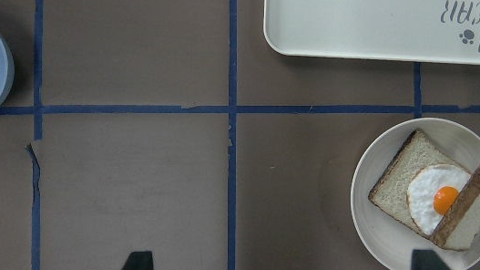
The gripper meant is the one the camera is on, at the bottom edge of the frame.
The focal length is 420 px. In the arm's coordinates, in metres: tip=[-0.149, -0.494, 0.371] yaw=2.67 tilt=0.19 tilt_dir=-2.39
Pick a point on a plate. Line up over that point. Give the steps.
Plate: at (390, 241)
Going straight down, the gripper lands at: (239, 175)
Error right in the picture ≈ 0.189 m
Error up in the picture ≈ -0.086 m
Picture right, in the arm's axes = (cos(yaw), sin(yaw)) = (cos(2.67), sin(2.67)) = (-0.891, 0.454)
Picture up, in the arm's axes = (-sin(yaw), cos(yaw)) = (-0.454, -0.891)
Move = error right · picture right + error up · picture up = 0.189 · (-0.891, 0.454) + (-0.086) · (-0.454, -0.891) = (-0.129, 0.162) m
New position = tip + move = (-0.149, -0.494) + (-0.129, 0.162) = (-0.278, -0.332) m
Distance to move = √((-0.129)² + 0.162²) = 0.207 m
Lined up already (within 0.02 m)? 0.207 ≥ 0.02, so no
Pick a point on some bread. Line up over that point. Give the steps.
Bread: at (454, 233)
Going straight down, the gripper lands at: (239, 175)
Error right in the picture ≈ 0.254 m
Error up in the picture ≈ -0.071 m
Picture right, in the arm's axes = (cos(yaw), sin(yaw)) = (cos(2.67), sin(2.67)) = (-0.891, 0.454)
Picture up, in the arm's axes = (-sin(yaw), cos(yaw)) = (-0.454, -0.891)
Move = error right · picture right + error up · picture up = 0.254 · (-0.891, 0.454) + (-0.071) · (-0.454, -0.891) = (-0.194, 0.179) m
New position = tip + move = (-0.149, -0.494) + (-0.194, 0.179) = (-0.343, -0.315) m
Distance to move = √((-0.194)² + 0.179²) = 0.264 m
Lined up already (within 0.02 m)? 0.264 ≥ 0.02, so no
